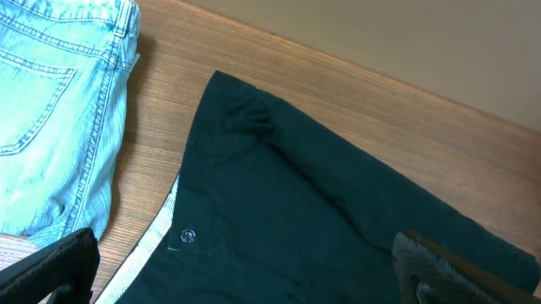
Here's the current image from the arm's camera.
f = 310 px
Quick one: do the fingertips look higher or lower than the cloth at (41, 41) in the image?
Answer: lower
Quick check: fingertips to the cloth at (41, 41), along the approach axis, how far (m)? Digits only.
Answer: 0.296
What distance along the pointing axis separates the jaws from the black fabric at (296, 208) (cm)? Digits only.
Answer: 24.5
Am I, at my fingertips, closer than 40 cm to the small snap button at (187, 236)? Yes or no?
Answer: yes
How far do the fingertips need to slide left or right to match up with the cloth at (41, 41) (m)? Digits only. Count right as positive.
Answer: -0.242
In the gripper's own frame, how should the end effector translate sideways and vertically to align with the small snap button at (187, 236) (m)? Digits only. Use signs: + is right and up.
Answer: -0.068, -0.184
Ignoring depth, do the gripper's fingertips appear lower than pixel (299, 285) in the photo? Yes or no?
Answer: no
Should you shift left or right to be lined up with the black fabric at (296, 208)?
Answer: right
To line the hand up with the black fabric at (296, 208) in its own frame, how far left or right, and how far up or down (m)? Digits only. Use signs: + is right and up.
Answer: 0.064, -0.188
